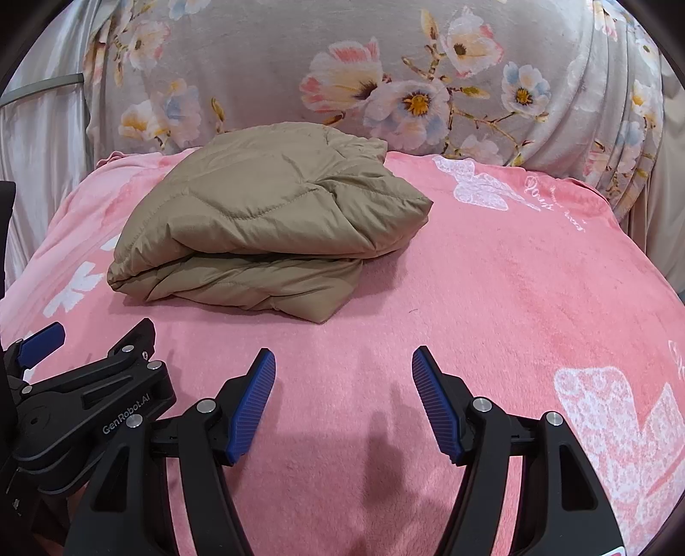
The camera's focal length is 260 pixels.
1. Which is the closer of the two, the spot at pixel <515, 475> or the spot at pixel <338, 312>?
The spot at pixel <515, 475>
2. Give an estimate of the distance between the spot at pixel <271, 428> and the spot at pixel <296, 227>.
11.9cm
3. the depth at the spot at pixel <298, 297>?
18.3cm
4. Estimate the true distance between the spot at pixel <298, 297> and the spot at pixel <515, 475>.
18.4cm
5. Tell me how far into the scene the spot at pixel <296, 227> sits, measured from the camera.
15.7cm
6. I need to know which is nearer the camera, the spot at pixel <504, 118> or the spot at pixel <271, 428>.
The spot at pixel <271, 428>
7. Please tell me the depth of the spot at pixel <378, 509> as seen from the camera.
9.4cm
